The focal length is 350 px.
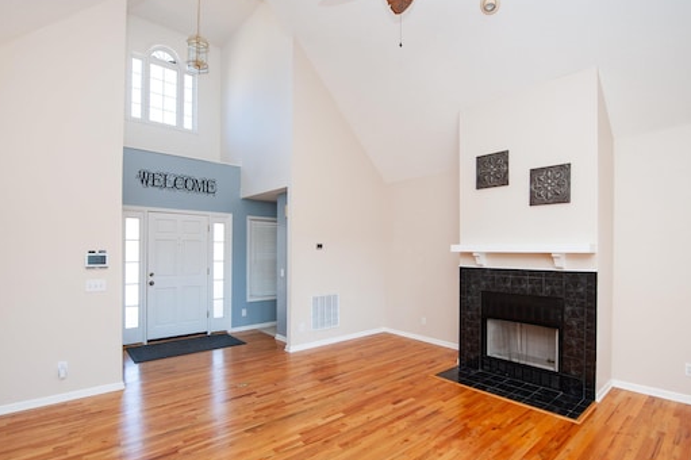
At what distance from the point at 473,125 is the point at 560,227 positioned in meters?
1.61

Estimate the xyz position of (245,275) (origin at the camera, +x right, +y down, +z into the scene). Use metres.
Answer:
(-1.84, 0.86, 6.64)

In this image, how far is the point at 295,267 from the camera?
5.16 meters

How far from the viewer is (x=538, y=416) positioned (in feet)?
9.90

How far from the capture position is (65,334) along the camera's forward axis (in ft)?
11.5

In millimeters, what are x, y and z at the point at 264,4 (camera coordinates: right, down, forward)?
(-1293, -3627, 6020)

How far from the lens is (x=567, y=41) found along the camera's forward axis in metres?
3.39

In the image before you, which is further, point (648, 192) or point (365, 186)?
point (365, 186)

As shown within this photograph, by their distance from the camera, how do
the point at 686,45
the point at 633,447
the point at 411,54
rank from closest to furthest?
the point at 633,447, the point at 686,45, the point at 411,54

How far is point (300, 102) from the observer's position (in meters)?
5.35

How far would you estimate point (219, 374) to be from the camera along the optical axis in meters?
4.21

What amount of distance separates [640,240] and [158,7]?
7687 millimetres

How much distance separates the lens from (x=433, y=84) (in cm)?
451

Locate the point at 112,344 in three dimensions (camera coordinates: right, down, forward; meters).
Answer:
(-2.40, 1.20, 3.73)

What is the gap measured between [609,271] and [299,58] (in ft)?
15.9

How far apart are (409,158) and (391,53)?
164 centimetres

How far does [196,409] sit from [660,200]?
4943 millimetres

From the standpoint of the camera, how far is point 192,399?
348 centimetres

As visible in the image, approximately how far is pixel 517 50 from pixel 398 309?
4113mm

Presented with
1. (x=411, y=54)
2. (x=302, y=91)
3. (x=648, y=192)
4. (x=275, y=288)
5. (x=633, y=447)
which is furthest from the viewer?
(x=275, y=288)

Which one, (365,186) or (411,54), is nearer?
(411,54)

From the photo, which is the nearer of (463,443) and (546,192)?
(463,443)

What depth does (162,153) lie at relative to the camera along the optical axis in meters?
6.10
